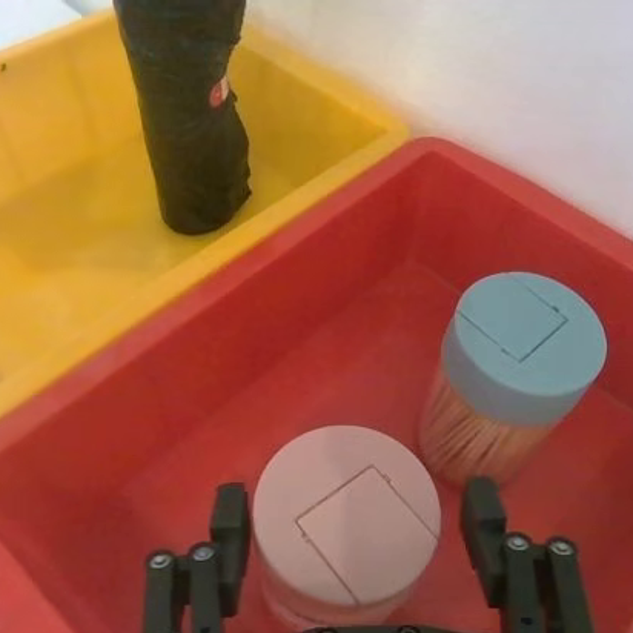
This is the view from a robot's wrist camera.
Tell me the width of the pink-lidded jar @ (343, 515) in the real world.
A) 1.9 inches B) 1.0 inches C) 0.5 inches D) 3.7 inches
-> A
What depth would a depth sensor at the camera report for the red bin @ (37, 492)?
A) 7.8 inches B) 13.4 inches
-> A
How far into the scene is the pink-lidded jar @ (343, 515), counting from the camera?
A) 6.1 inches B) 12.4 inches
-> A
